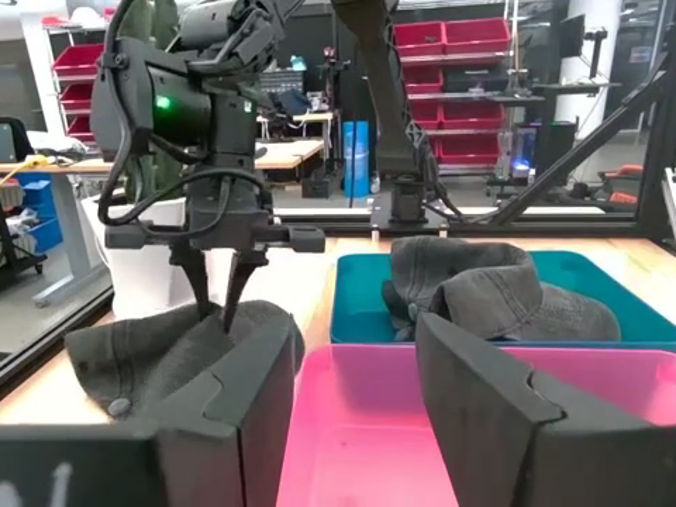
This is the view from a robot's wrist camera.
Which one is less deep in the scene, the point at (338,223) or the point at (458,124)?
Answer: the point at (338,223)
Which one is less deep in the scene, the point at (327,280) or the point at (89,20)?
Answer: the point at (327,280)
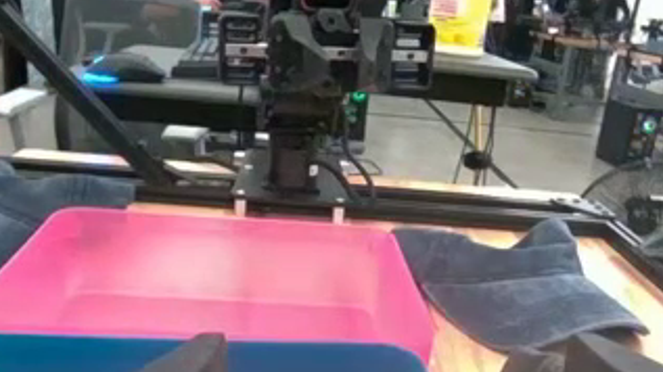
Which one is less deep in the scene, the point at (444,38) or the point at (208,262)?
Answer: the point at (208,262)
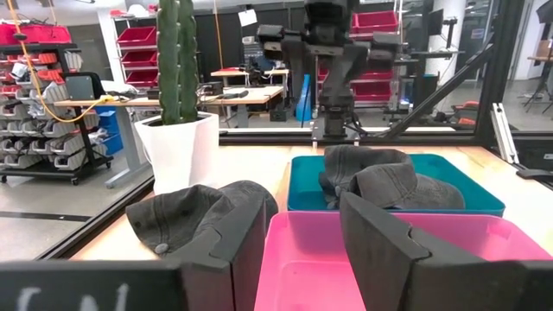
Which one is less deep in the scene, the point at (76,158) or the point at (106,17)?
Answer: the point at (76,158)
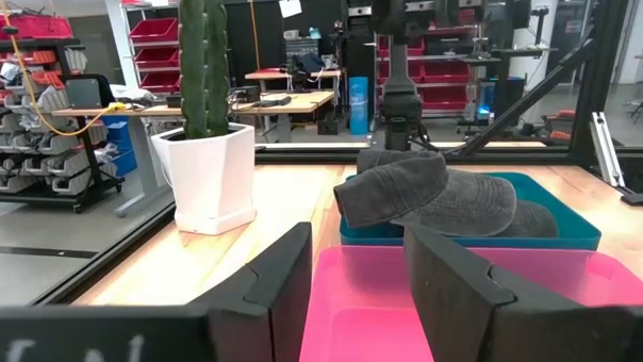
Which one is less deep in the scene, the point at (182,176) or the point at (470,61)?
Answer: the point at (182,176)
